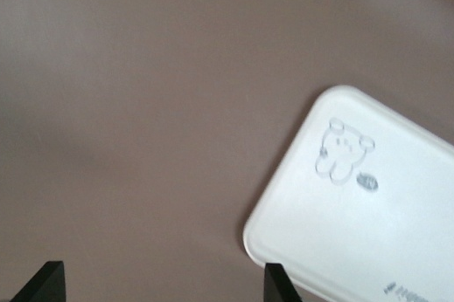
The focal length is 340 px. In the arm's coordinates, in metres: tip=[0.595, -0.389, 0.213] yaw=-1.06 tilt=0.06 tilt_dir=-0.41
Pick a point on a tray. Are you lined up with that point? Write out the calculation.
Tray: at (366, 221)
Spot straight below the gripper: (167, 201)
Error right in the picture ≈ 0.220 m
Error up in the picture ≈ -0.026 m
Picture right, in the arm's axes = (cos(yaw), sin(yaw)) = (cos(-1.06), sin(-1.06)) = (0.489, -0.872)
Picture up, in the arm's axes = (-sin(yaw), cos(yaw)) = (0.872, 0.489)
Move = error right × picture right + error up × picture up = 0.220 × (0.489, -0.872) + (-0.026) × (0.872, 0.489) = (0.085, -0.205) m
New position = tip + move = (0.595, -0.389) + (0.085, -0.205) = (0.680, -0.594) m
Distance to move = √(0.085² + (-0.205)²) = 0.222 m
Lined up (within 0.02 m)? 0.222 ≥ 0.02, so no
